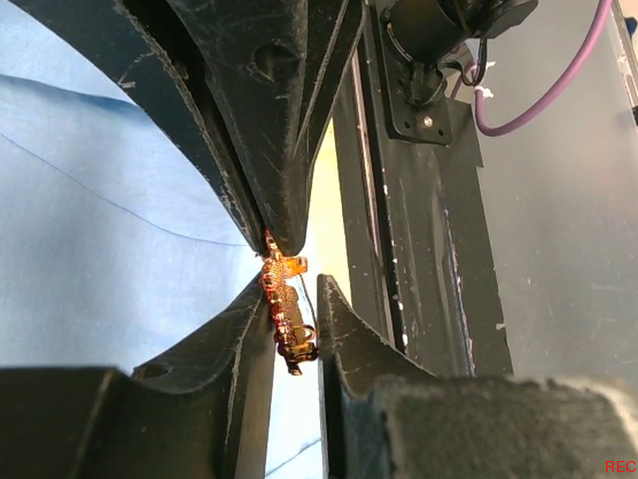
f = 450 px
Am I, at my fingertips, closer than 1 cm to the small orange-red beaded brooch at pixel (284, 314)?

no

